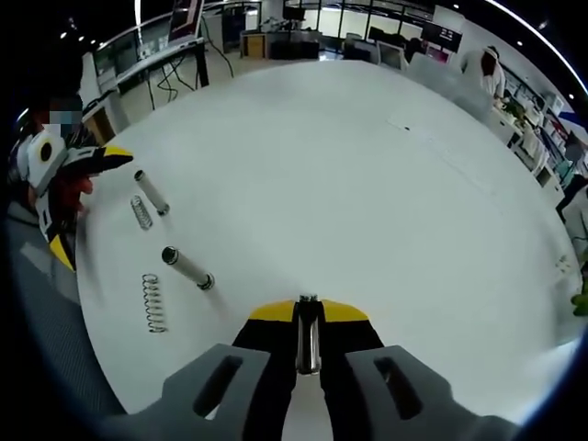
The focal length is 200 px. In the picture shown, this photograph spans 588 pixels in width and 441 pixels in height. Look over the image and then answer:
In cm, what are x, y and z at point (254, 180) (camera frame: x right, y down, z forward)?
(-5.2, -4.1, 21.1)

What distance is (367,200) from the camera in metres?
0.203

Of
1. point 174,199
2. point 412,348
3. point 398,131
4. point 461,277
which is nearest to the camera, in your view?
point 412,348

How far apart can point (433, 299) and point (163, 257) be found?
8.68 inches

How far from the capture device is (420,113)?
389mm

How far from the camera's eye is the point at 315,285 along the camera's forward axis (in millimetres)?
150

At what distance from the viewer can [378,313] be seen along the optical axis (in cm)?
13.6

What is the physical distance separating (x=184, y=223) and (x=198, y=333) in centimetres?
11.0

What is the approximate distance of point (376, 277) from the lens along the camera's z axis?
155mm

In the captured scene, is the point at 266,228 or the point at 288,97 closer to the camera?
the point at 266,228

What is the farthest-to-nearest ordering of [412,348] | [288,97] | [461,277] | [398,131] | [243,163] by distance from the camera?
[288,97]
[398,131]
[243,163]
[461,277]
[412,348]

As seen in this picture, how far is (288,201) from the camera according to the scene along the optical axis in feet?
0.645

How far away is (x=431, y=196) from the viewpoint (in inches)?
8.46

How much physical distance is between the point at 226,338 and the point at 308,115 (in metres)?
0.337

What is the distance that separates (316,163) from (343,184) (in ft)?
0.142

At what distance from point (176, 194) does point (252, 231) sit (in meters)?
0.113

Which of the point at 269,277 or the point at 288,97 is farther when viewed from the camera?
the point at 288,97

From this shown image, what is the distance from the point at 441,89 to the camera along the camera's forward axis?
0.611 m

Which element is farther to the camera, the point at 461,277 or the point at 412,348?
the point at 461,277

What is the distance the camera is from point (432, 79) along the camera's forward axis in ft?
2.009

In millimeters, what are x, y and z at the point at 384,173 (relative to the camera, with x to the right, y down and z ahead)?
(107, -57, 231)

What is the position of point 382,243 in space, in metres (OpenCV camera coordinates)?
(0.077, 0.025, 0.173)
